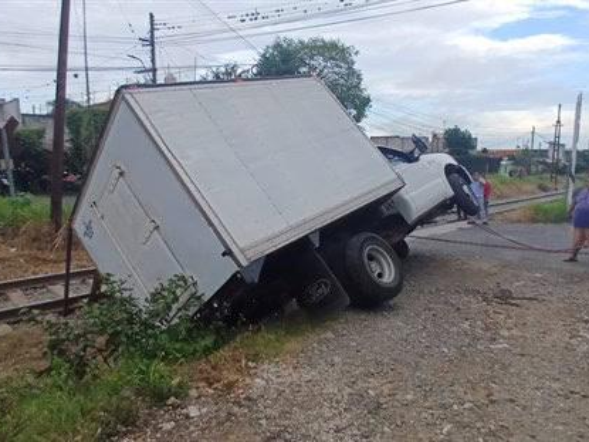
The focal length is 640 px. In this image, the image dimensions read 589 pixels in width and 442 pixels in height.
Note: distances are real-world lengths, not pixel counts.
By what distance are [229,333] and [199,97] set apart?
2.43 m

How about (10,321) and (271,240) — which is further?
(10,321)

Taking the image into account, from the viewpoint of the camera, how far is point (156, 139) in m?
5.84

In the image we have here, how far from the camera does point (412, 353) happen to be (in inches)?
219

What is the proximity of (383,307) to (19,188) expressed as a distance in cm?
2216

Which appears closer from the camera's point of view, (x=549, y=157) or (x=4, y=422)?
(x=4, y=422)

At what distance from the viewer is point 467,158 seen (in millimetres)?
43221

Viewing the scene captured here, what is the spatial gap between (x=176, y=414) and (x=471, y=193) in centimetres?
741

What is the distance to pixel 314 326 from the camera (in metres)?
6.44

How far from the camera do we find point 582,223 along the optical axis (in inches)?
416

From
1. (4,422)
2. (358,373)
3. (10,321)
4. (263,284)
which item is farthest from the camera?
(10,321)

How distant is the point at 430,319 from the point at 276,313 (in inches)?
65.6

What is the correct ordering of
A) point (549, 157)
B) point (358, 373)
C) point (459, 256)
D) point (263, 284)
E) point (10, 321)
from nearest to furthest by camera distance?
point (358, 373) → point (263, 284) → point (10, 321) → point (459, 256) → point (549, 157)

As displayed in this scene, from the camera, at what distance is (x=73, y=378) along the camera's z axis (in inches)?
190

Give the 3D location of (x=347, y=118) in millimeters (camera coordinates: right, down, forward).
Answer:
(719, -1394, 8645)

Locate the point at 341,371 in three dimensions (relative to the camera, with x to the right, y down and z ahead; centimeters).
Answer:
(38, 122, 515)

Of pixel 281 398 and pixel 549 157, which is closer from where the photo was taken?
pixel 281 398

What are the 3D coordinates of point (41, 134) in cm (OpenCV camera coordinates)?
(-1069, -367, 2758)

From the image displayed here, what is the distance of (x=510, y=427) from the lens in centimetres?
418

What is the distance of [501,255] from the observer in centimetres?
1132

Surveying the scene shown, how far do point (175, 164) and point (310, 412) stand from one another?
2.55m

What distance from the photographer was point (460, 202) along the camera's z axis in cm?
1020

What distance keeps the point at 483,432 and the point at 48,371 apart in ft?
10.7
